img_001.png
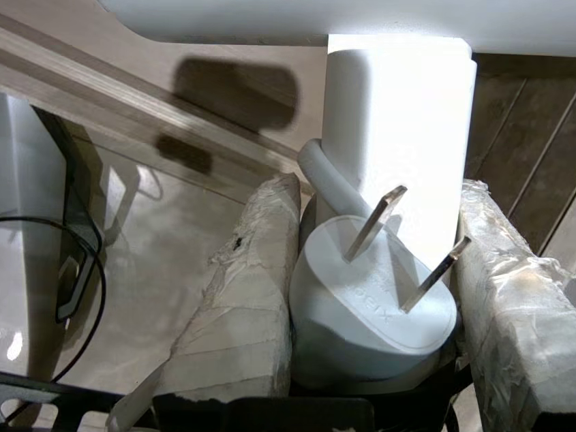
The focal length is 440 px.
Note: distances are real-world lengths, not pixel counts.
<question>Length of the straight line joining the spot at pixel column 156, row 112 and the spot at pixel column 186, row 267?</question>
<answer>My estimate is 494 mm.</answer>
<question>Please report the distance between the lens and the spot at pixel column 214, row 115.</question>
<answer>Looks like 542 mm.</answer>
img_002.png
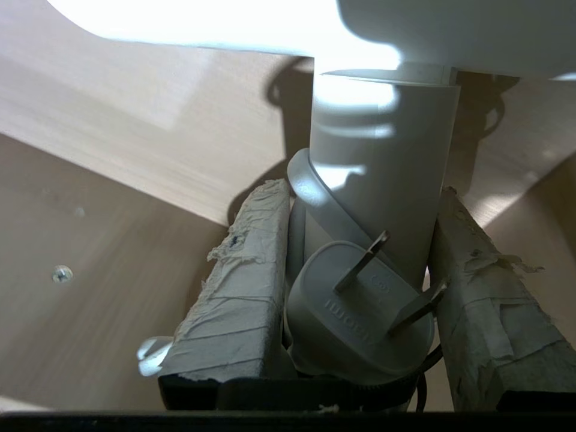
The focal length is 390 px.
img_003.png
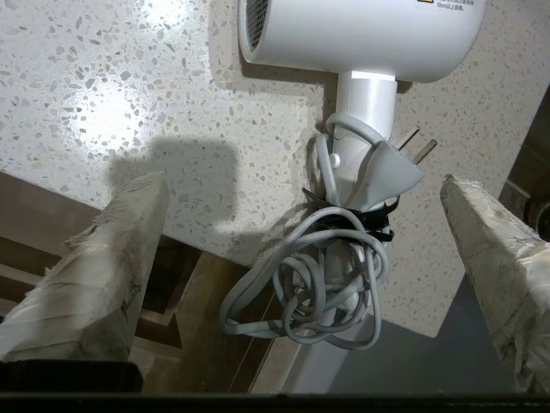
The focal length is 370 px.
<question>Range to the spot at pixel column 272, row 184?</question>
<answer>Estimated at 223 mm.</answer>
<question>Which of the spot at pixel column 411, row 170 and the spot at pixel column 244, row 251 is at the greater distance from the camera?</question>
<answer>The spot at pixel column 244, row 251 is farther.</answer>
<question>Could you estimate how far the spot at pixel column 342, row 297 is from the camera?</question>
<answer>Close to 213 mm.</answer>
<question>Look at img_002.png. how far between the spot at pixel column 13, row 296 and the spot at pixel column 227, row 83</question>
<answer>Close to 136 mm.</answer>
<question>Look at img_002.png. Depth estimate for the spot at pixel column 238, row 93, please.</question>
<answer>It's 182 mm away.</answer>
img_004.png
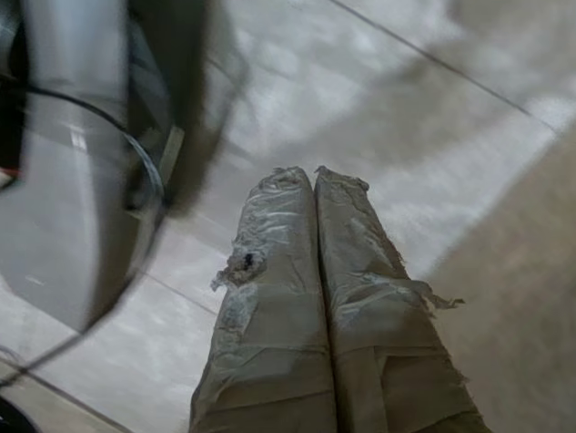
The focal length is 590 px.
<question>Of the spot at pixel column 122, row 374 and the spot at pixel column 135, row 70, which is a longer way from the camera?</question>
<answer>I think the spot at pixel column 122, row 374.</answer>
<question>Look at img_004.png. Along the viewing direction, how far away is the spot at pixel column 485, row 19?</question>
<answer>It's roughly 598 mm from the lens.</answer>
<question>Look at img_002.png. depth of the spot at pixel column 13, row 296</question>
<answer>It's roughly 181 mm from the lens.</answer>
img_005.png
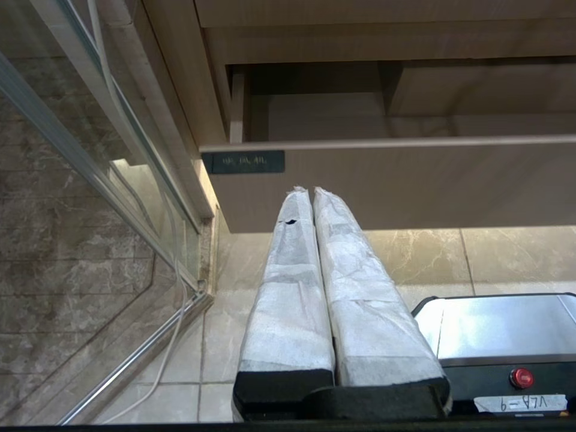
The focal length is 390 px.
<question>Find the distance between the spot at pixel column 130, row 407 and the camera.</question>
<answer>Depth: 668 mm.</answer>
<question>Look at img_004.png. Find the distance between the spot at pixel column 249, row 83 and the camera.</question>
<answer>It's 743 mm away.</answer>
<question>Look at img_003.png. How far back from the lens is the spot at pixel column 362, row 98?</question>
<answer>Maybe 196 mm.</answer>
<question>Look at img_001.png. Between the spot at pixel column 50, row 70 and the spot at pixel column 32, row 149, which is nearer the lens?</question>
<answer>The spot at pixel column 50, row 70 sits closer.</answer>
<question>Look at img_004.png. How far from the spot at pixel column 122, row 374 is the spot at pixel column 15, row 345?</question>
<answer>approx 302 mm</answer>
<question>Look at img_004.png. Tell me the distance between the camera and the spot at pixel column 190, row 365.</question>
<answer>Estimated at 1153 mm.</answer>
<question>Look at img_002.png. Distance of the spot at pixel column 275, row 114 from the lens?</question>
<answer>About 187 mm from the camera.</answer>
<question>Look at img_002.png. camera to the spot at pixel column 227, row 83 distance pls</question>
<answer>180 mm or so.</answer>
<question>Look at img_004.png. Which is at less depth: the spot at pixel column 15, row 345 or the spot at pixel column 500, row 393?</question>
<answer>That would be the spot at pixel column 500, row 393.</answer>
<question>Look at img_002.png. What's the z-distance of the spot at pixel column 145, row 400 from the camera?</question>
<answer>Close to 182 mm.</answer>
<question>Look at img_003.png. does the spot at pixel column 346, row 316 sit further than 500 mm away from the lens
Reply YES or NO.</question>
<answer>NO</answer>
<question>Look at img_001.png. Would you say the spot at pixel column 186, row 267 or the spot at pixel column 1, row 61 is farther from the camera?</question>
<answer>The spot at pixel column 186, row 267, it's more distant.</answer>
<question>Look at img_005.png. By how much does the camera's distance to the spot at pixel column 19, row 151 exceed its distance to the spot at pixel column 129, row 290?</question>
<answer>Depth difference is 117 mm.</answer>
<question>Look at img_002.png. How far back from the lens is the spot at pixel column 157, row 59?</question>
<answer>The camera is 178 mm from the spot at pixel column 157, row 59.</answer>
